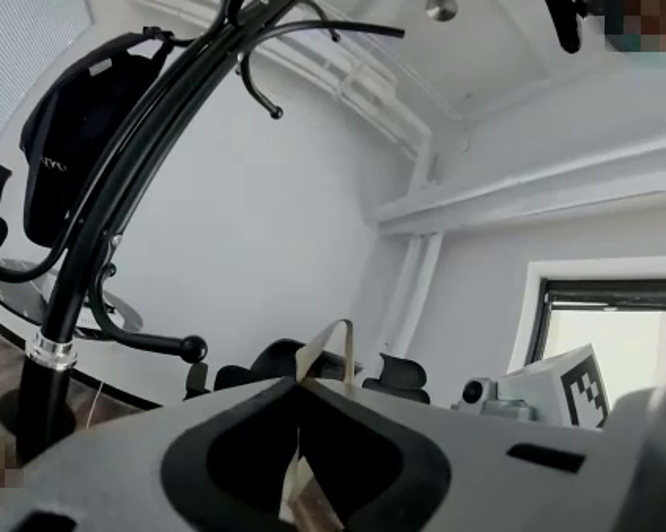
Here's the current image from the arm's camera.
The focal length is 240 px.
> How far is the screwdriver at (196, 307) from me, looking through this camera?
Not visible
> Give the depth of pixel (79, 206) relative to the camera.
~0.13 metres
> Need depth of the stand at (106, 200) from the camera.
~0.15 metres
